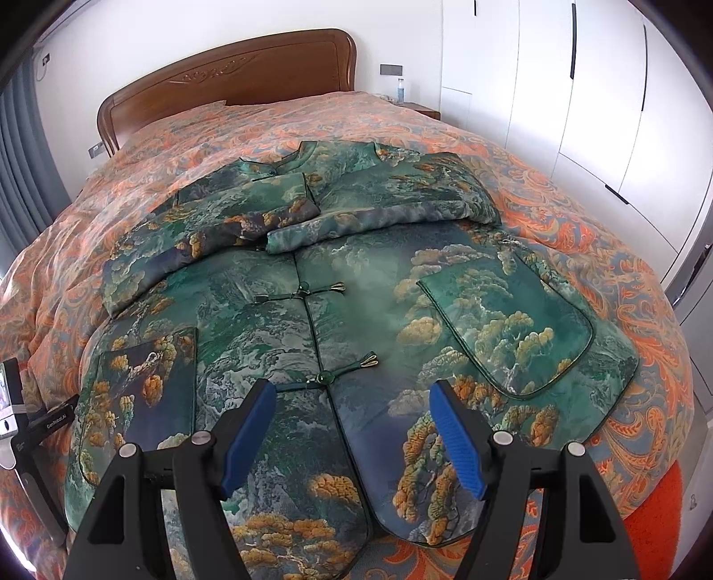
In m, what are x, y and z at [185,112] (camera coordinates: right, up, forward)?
(-0.925, 1.083, 1.031)

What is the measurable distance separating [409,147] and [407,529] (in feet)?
2.07

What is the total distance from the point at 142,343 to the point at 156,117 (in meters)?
1.78

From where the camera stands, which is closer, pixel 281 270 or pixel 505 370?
pixel 505 370

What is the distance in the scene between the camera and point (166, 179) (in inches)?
22.49

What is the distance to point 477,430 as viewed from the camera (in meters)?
0.08

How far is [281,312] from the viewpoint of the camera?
23.6cm

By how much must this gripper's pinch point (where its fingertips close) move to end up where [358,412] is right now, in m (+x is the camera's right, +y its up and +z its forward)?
(0.004, -0.031, 0.039)

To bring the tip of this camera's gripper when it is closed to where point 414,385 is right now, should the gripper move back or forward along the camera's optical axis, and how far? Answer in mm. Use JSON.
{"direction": "forward", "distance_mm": 50}

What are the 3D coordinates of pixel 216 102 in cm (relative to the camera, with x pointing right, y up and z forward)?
(-79.6, 120.8, 113.9)

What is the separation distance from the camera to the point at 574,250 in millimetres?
316

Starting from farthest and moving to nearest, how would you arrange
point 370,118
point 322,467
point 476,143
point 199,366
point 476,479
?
point 370,118 > point 476,143 > point 199,366 > point 322,467 > point 476,479

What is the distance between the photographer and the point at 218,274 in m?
0.27

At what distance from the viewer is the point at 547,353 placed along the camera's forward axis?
180 mm

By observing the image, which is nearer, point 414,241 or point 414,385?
point 414,385

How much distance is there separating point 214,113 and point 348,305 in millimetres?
1498

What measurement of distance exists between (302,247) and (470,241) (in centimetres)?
19.6

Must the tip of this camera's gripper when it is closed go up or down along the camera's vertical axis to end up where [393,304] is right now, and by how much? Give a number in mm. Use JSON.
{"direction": "up", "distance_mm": 39}

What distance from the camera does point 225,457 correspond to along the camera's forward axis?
0.214 ft

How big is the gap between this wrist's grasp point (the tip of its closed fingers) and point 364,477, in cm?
6.3

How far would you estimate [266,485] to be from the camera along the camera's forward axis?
0.432 feet

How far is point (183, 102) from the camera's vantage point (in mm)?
1081

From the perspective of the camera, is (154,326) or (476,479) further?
(154,326)

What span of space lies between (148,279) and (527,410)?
16.00 inches

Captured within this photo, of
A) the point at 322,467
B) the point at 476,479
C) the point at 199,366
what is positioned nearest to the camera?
the point at 476,479

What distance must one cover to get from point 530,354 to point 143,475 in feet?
0.79

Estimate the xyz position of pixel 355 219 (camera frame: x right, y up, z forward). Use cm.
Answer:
(0.5, 9.9, 30.3)
